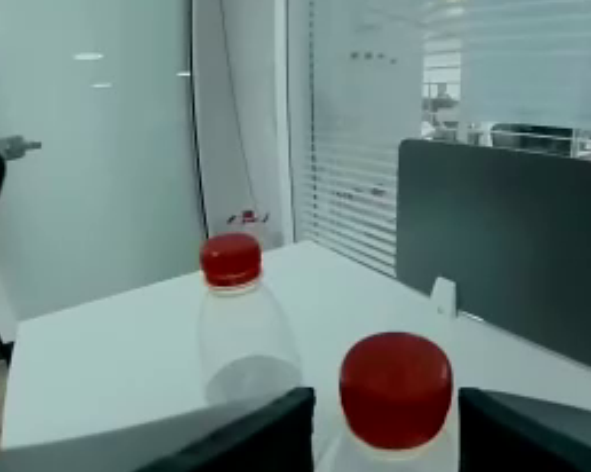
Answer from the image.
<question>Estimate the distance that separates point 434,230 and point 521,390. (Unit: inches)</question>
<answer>9.7</answer>
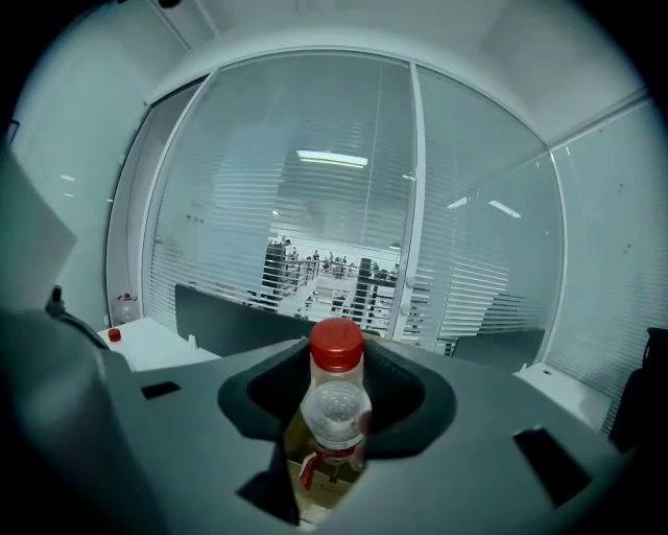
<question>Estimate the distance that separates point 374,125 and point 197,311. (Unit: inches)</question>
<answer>39.4</answer>
